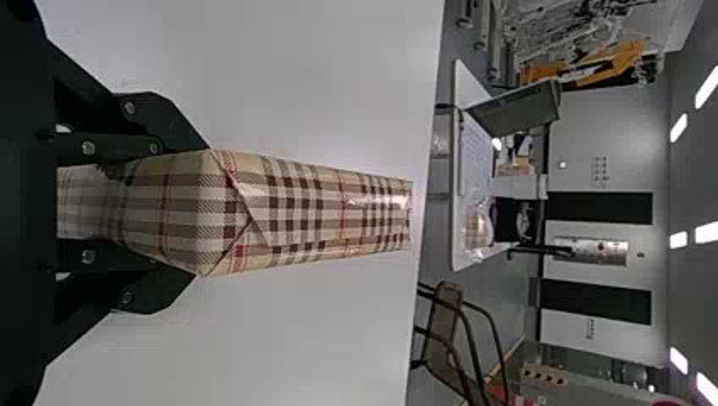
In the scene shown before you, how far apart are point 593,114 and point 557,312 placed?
16.935 feet

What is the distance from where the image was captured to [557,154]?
9.709 metres

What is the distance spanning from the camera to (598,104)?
929.3 centimetres

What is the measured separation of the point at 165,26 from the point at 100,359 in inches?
6.83

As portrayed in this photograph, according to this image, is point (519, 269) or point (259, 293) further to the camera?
point (519, 269)

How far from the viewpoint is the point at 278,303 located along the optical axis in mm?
283

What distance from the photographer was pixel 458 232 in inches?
41.00

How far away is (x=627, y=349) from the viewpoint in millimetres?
8486

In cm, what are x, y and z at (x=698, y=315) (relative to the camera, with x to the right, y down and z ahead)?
(557.0, 190.9, 609.9)

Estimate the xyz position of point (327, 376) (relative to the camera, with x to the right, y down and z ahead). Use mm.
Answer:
(-34, 163, 340)

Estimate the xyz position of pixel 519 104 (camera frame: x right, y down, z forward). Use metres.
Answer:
(0.444, -0.281, 1.056)

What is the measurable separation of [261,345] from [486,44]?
13.274 ft

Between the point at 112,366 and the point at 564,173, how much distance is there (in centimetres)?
1085.9

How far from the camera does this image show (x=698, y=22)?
6.579 meters

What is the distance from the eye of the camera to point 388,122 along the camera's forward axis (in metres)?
0.436

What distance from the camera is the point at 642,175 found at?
8658 millimetres

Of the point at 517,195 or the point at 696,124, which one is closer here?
the point at 517,195

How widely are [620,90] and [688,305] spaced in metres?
5.252

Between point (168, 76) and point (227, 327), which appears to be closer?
point (168, 76)

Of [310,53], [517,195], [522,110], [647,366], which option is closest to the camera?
[310,53]

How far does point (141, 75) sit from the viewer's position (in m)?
0.185

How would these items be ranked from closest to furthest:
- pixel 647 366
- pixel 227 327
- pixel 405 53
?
pixel 227 327 → pixel 405 53 → pixel 647 366
